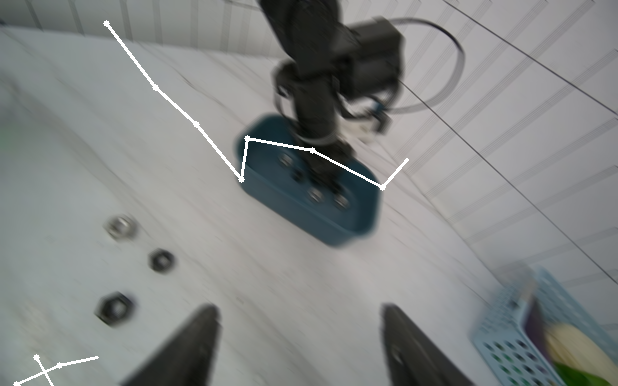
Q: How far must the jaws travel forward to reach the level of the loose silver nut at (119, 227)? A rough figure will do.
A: 153mm
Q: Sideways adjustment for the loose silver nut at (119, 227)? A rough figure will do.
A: Left 221mm
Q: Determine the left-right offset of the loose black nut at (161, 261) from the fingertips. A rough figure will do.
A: Left 168mm
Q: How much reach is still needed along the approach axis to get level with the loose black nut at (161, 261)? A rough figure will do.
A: 134mm
